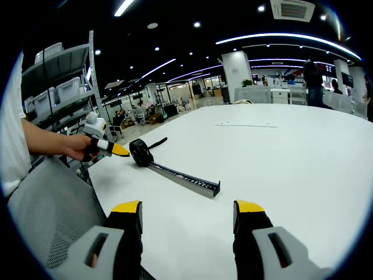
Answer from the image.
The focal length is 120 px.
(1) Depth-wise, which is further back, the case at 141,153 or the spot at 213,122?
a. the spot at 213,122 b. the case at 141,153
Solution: a
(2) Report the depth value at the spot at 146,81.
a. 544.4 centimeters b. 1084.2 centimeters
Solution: a
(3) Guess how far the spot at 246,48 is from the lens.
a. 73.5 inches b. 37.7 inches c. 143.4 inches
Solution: c
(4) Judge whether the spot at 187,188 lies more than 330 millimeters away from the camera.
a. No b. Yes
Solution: a
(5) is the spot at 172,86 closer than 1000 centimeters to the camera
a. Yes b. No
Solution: a
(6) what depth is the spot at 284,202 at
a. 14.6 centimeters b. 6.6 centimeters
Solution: a
